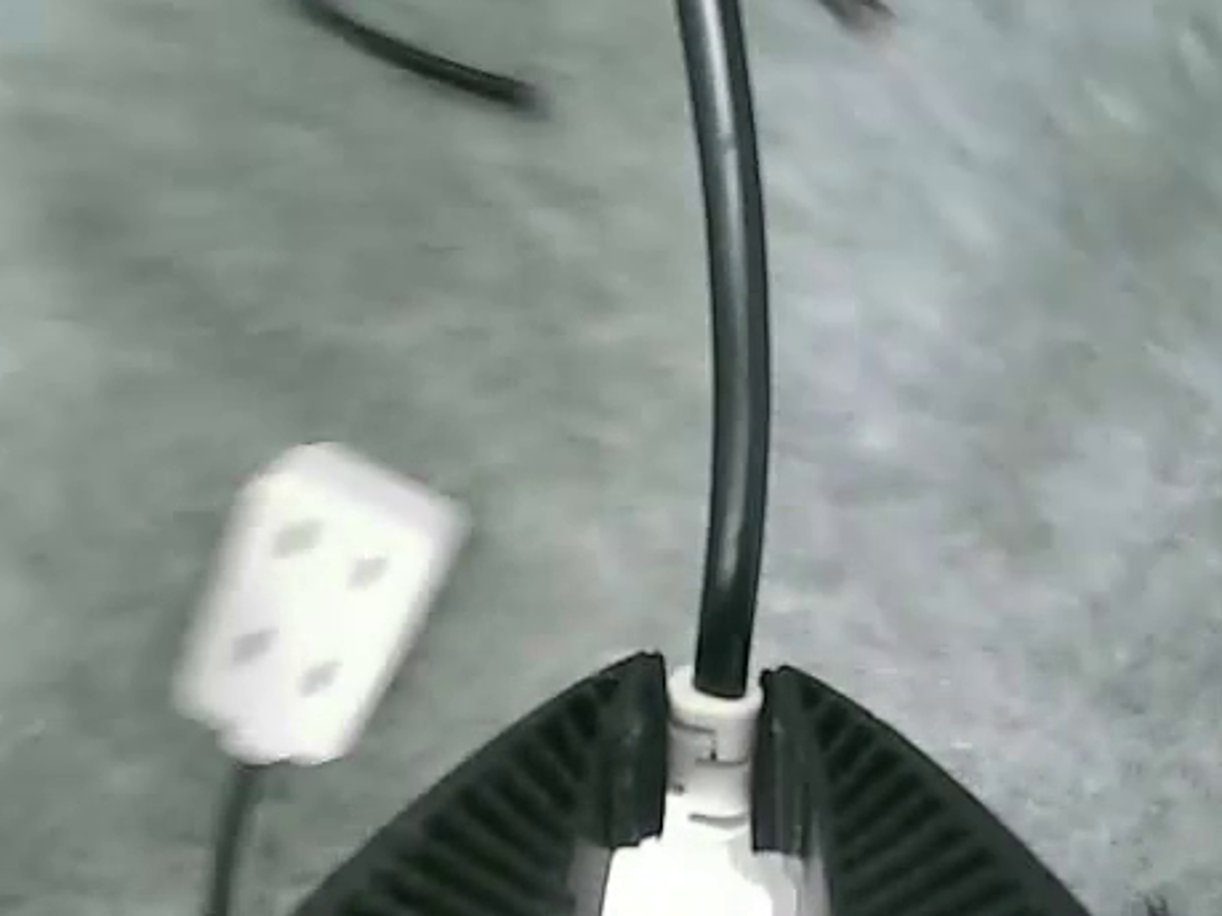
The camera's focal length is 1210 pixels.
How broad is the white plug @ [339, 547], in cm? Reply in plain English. My estimate is 3.9 centimetres.
